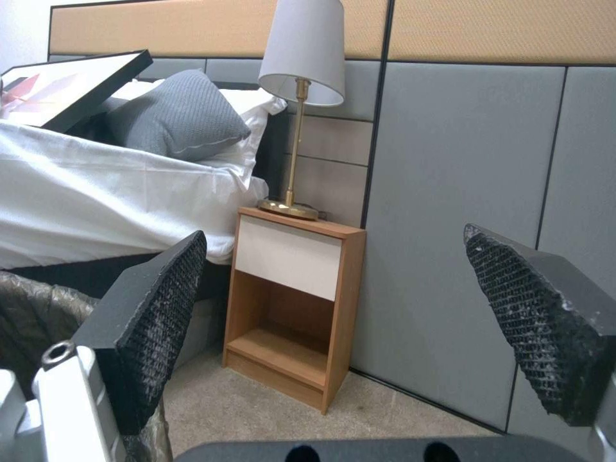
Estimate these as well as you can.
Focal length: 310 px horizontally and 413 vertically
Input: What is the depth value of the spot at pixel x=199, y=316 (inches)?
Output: 42.5 inches.
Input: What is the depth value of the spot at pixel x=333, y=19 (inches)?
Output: 41.4 inches.
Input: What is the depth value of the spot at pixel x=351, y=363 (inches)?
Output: 46.5 inches.
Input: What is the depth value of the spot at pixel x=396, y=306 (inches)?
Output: 43.4 inches.
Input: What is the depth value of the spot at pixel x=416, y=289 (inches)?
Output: 42.2 inches.
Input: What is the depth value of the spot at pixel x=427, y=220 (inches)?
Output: 41.5 inches.
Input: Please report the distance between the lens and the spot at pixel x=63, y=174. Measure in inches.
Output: 23.2 inches.
